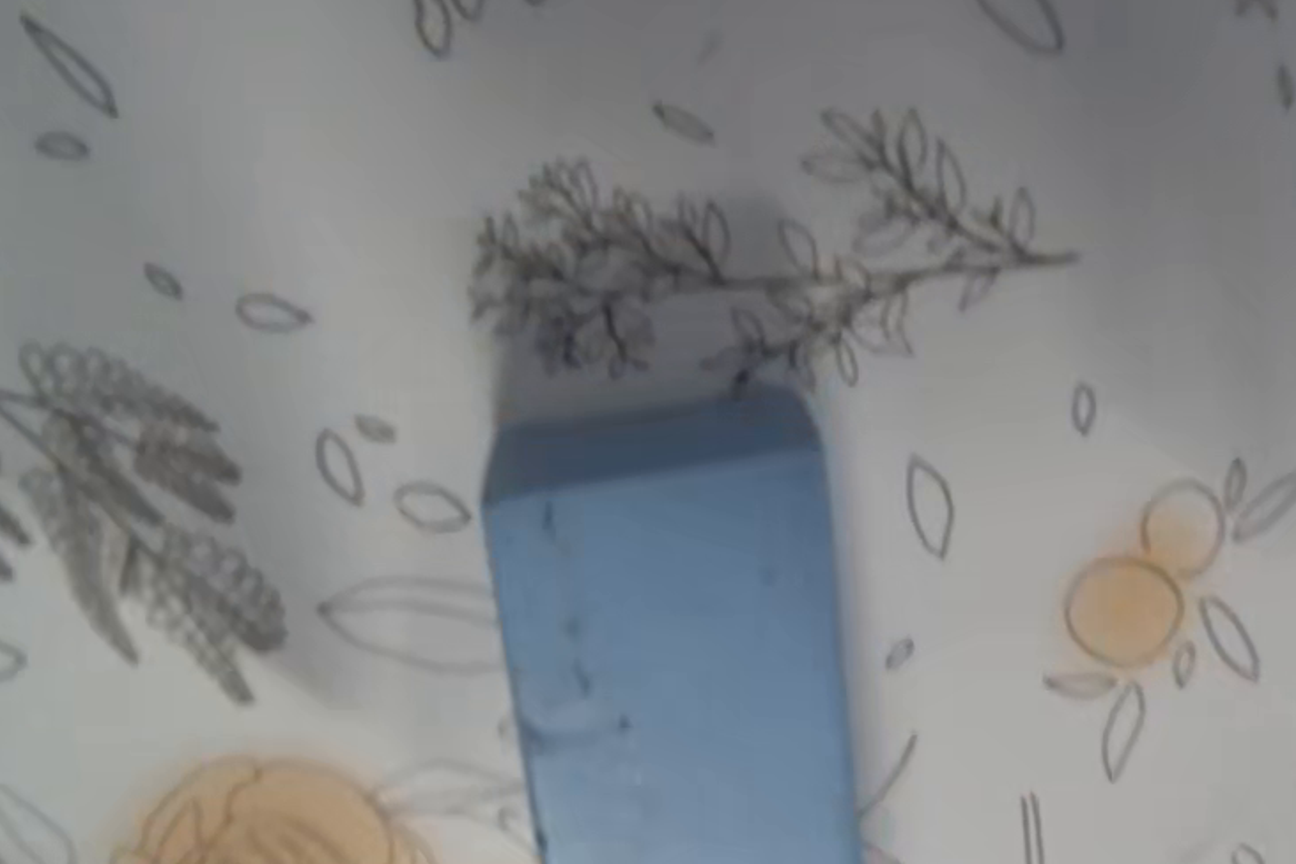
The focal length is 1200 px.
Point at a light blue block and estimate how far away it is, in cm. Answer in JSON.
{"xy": [654, 519], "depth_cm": 9.8}
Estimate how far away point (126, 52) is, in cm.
9.7
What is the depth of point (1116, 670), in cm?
12.5
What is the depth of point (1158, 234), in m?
0.115
